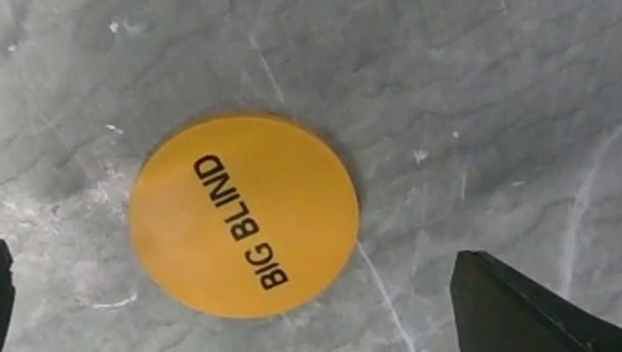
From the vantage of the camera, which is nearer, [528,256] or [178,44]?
[178,44]

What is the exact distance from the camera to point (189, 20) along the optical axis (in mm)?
148

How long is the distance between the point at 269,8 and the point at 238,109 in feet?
0.07

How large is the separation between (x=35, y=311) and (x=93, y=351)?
0.02 meters

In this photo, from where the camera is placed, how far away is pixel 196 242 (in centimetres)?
16.6

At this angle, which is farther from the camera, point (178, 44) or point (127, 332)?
point (127, 332)

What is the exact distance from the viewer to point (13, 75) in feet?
0.49

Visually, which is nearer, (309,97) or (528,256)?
(309,97)

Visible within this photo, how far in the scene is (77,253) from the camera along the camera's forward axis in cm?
16.9

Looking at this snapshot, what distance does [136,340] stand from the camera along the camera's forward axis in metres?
0.18

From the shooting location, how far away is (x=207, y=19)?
0.15m

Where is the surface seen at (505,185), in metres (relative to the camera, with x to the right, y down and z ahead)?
(0.041, 0.002, 0.170)

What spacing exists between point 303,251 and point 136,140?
0.04 meters

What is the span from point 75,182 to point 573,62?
10.4cm

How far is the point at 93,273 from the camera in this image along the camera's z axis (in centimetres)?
17.1

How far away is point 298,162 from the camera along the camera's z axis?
160 mm

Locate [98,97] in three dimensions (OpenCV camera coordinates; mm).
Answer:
(-42, -16, 153)
